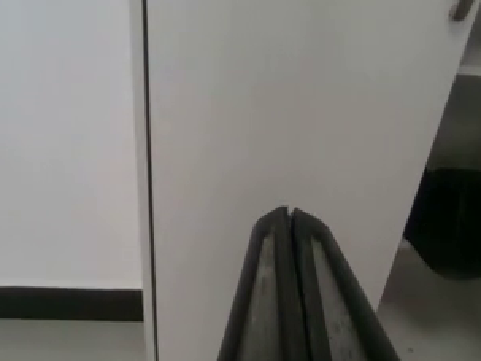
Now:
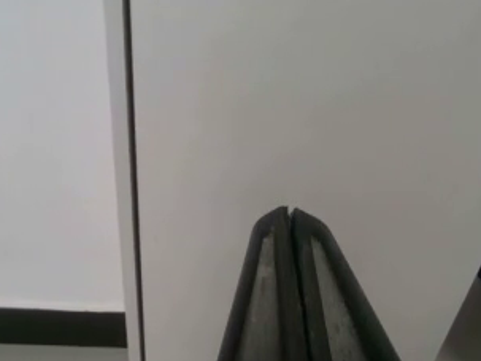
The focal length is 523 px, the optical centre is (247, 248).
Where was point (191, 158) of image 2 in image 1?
[198, 160]
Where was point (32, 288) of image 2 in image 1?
[56, 270]
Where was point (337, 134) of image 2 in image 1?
[296, 142]
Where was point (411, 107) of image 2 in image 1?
[346, 123]
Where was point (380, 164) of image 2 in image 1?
[327, 162]
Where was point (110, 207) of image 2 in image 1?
[123, 200]
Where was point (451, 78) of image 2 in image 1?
[371, 104]
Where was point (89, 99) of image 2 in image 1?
[107, 112]
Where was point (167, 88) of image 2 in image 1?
[183, 114]
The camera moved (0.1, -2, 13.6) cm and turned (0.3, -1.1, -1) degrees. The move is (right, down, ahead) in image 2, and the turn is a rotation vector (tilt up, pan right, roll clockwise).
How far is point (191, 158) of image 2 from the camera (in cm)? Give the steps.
Match in image 1: (198, 160)
Lens distortion: small
Corrected for the turn = (198, 160) rotated by (-0.3, 1.1, 1) degrees = (210, 162)
Disparity in x = 210 - 191 = 19 px
Pixels from centre = 210 - 247 = -37 px
Depth = (focal length × move right - pixels from centre × move ahead) / disparity = (523 × 0.1 - (-37) × 13.6) / 19 = (52.3 - (-503.2)) / 19 = 555.5 / 19 = 29.2 cm
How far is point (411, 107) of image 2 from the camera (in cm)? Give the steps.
Match in image 1: (346, 123)
Lens distortion: small
Corrected for the turn = (346, 123) rotated by (-0.3, 1.1, 1) degrees = (358, 127)
Disparity in x = 358 - 411 = -53 px
Pixels from centre = 358 - 247 = 111 px
Depth = (focal length × move right - pixels from centre × move ahead) / disparity = (523 × 0.1 - 111 × 13.6) / (-53) = (52.3 - 1509.6) / (-53) = -1457.3 / (-53) = 27.5 cm
